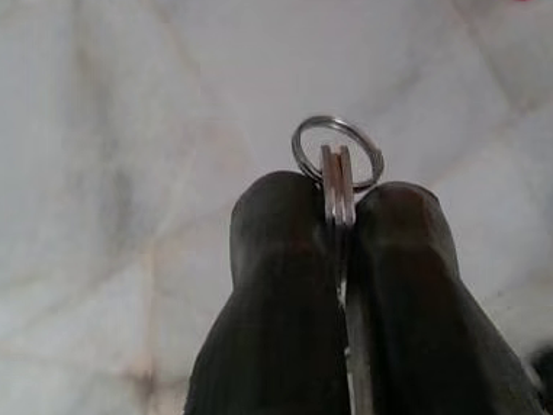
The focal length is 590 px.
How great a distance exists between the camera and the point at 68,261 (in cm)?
65.7

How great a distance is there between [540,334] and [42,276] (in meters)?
0.564

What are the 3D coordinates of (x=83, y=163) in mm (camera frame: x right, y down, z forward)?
(-216, -50, 661)

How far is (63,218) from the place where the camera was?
25.92 inches

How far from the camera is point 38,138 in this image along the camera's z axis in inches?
26.01

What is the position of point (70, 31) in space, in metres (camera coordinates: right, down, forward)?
(-0.234, -0.200, 0.666)

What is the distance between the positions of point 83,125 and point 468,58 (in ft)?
1.473

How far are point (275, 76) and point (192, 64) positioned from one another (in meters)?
0.095

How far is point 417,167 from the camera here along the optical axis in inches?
26.46

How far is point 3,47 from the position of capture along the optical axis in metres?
0.663

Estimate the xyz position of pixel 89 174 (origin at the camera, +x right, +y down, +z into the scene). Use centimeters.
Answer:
(-20.9, -3.7, 66.1)

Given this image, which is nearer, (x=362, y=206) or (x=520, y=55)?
(x=362, y=206)

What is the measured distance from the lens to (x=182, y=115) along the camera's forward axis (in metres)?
0.666

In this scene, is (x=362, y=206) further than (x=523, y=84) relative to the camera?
No

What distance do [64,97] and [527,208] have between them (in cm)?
54.4

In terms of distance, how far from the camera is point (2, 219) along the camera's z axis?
0.656m

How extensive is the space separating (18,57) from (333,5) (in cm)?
36.3

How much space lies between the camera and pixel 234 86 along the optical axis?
0.668 m

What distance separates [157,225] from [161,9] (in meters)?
0.247

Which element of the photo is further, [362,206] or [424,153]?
[424,153]

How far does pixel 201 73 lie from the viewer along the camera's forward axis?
2.192 ft
